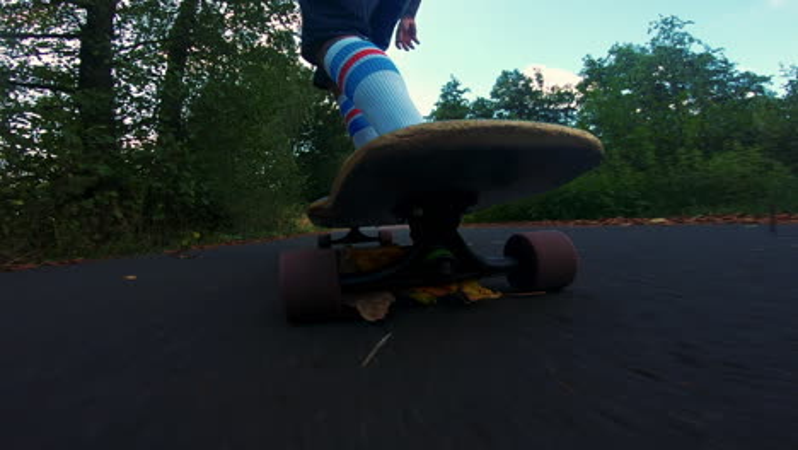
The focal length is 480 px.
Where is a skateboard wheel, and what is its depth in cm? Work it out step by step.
Location: (541, 261)
Edge pixels: (505, 254), (577, 263)
Apparent size = sqrt((577 - 505)^2 + (263 - 254)^2) = 73 px
Real size: about 6.9 cm
Distance = focal length * real size / apparent size = 480 * 6.9 / 73 = 45.4 cm
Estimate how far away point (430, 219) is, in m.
0.44
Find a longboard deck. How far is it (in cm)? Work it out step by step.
Location: (454, 169)
Edge pixels: (311, 207), (597, 142)
Apparent size = sqrt((597 - 311)^2 + (207 - 142)^2) = 293 px
Real size: about 23.7 cm
Distance = focal length * real size / apparent size = 480 * 23.7 / 293 = 38.8 cm
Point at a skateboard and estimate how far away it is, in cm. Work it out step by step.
Location: (437, 210)
Edge pixels: (280, 268), (601, 152)
Apparent size = sqrt((601 - 280)^2 + (268 - 152)^2) = 341 px
Real size: about 29.5 cm
Distance = focal length * real size / apparent size = 480 * 29.5 / 341 = 41.5 cm
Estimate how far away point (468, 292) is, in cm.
43.6
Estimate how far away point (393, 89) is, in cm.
45.1
